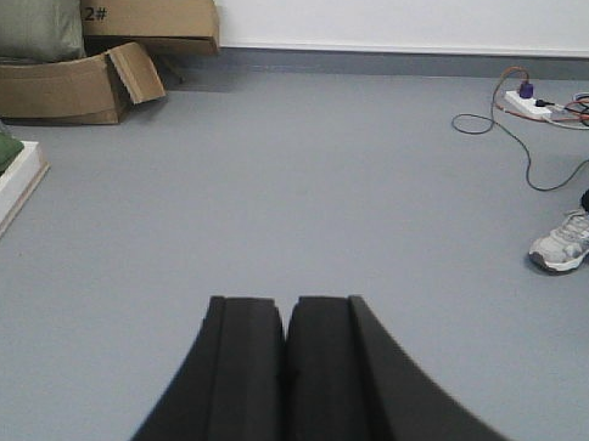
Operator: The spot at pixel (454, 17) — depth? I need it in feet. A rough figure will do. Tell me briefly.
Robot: Around 8 feet.
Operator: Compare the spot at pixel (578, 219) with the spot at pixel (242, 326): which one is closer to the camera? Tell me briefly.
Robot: Pretty sure it's the spot at pixel (242, 326).
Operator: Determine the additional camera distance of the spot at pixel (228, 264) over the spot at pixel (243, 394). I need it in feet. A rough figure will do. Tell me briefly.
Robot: My estimate is 5 feet.
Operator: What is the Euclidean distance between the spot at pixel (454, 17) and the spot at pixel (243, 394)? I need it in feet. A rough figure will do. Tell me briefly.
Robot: Looks like 9 feet.
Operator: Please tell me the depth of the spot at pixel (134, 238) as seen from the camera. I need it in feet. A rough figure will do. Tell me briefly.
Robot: Somewhere near 5 feet.
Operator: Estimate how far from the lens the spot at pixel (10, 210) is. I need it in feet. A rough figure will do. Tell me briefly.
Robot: It's roughly 6 feet from the lens.
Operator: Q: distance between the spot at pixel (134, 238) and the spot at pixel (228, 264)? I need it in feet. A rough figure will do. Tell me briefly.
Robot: It's about 1 foot.
